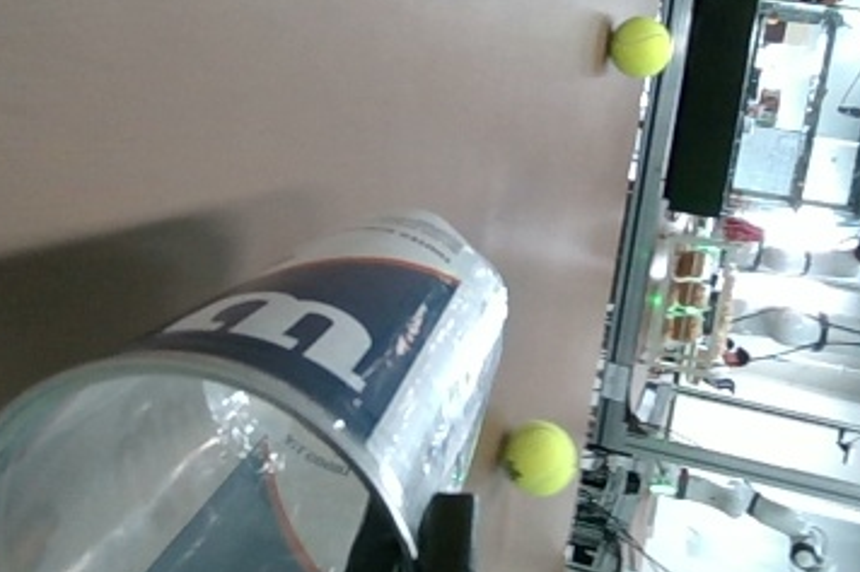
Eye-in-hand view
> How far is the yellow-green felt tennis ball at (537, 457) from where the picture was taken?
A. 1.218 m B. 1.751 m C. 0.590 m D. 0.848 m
D.
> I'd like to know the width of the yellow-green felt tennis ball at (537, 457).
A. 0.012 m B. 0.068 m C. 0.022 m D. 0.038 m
B.
